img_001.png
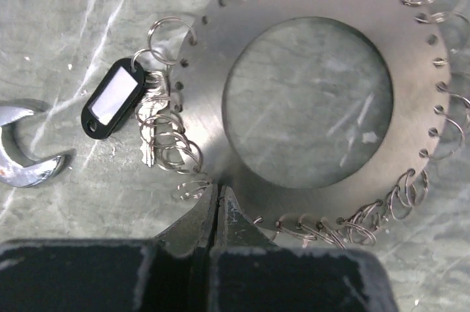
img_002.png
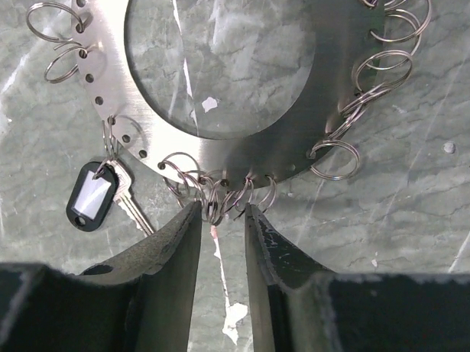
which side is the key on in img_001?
Left
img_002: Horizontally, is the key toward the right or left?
Left
